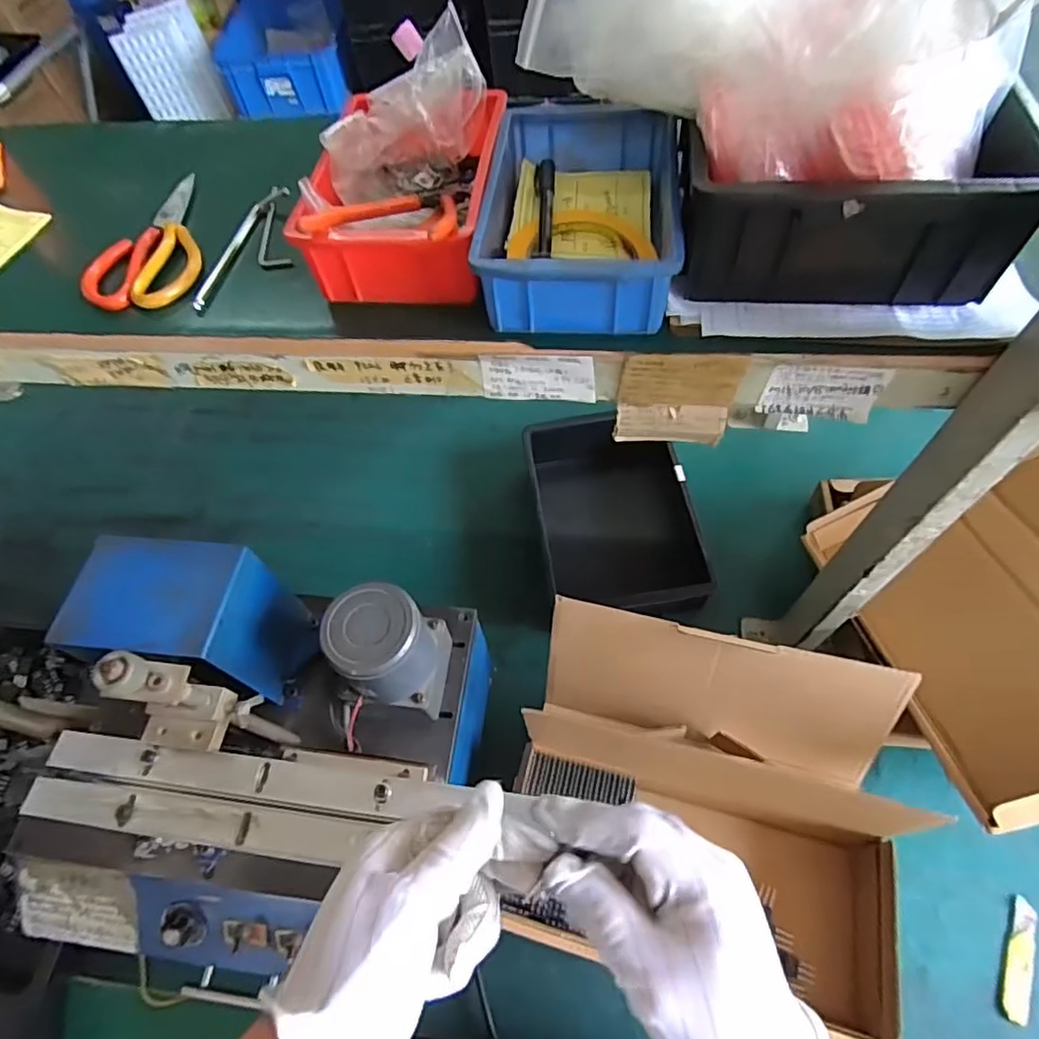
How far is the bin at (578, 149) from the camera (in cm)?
43.3
